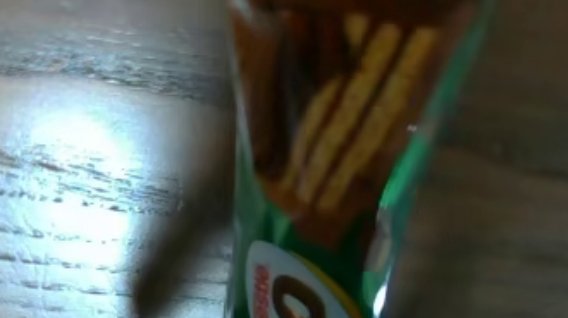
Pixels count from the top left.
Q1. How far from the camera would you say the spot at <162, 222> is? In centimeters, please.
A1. 8.9 centimeters.

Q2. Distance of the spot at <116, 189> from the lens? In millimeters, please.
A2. 88 millimeters.

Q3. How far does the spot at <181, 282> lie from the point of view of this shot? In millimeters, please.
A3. 94 millimeters.

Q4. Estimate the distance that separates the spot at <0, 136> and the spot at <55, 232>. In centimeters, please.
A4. 1.8 centimeters.

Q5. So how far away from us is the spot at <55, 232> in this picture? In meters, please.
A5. 0.092 meters.

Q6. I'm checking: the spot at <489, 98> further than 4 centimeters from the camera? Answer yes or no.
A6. Yes.

